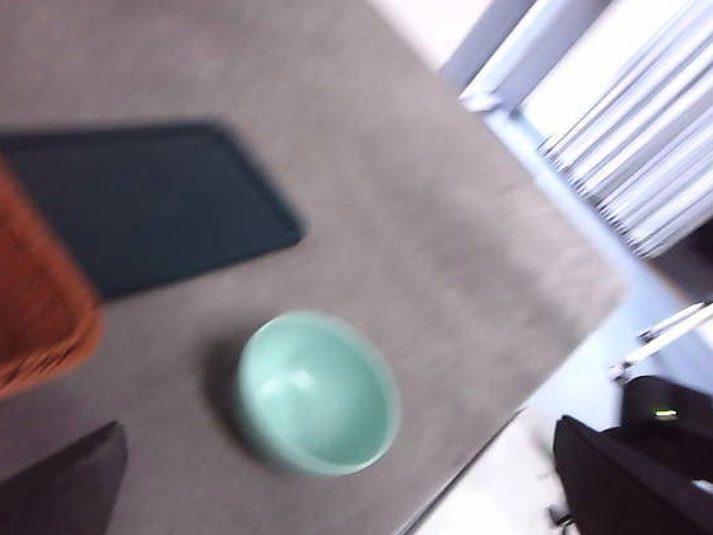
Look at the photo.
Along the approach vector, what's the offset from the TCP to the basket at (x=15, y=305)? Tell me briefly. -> Around 21.4 cm forward.
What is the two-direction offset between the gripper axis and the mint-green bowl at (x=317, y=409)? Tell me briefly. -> Go 2.1 cm to the left and 16.8 cm down.
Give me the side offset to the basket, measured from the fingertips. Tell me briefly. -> About 19.4 cm to the left, I think.
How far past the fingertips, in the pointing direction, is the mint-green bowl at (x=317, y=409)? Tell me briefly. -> Looks like 28.3 cm.
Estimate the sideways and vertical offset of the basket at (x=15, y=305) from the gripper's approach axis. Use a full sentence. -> Move the gripper 19.4 cm to the left and 5.4 cm down.
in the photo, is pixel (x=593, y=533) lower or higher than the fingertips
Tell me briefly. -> In the photo, pixel (x=593, y=533) appears lower than the fingertips.
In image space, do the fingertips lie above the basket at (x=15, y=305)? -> No.
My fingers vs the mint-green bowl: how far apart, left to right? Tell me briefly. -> It comes to 2.1 cm to the left.
